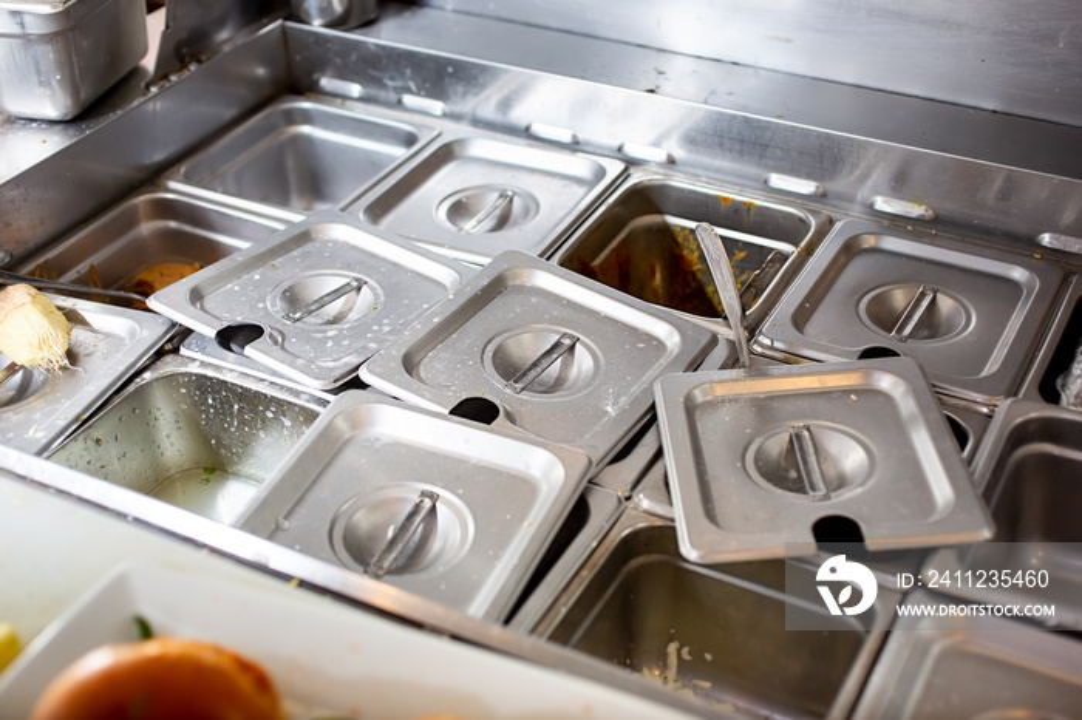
How far off is the lid handle at <402, 535> from whoever took this picture? That's 924 millimeters.
How far off is the stainless steel lid at <543, 354> from whoever took this picture? That's 1054 millimeters.
How far off is the spoon in pan from whoever took this picture? That's 1033 millimeters.
How far off is the spot at pixel <751, 73> from whoever took this picture? That's 1296 millimeters.
How far off is the spot at pixel <410, 487> from whoever took this picture? That's 956 millimeters.
How far off is the spot at pixel <1037, 311> from whoever took this picture? That's 1088 millimeters.
Can you tell how far the spot at pixel <708, 614> is from the camera? Somewhere near 946 millimeters.
